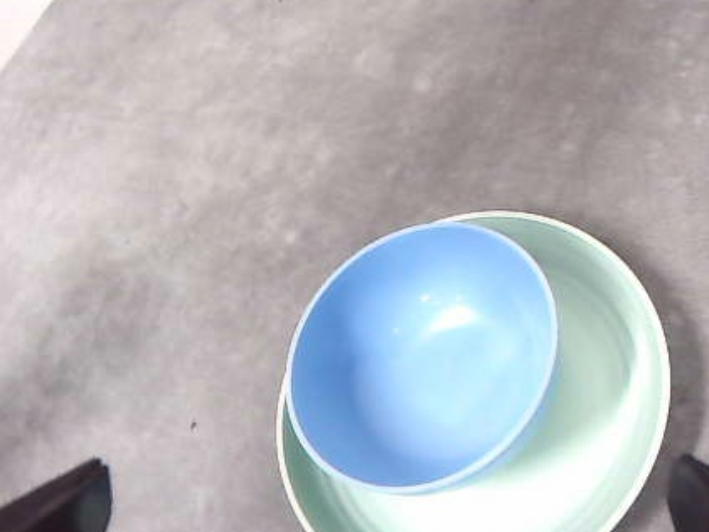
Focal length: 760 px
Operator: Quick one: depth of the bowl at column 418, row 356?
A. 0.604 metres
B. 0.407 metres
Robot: B. 0.407 metres
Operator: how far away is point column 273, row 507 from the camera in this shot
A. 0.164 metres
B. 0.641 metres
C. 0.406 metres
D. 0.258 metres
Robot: C. 0.406 metres
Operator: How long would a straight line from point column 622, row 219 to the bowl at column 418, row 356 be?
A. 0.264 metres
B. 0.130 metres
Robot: B. 0.130 metres
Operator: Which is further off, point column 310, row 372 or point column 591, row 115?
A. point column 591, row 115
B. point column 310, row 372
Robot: A. point column 591, row 115
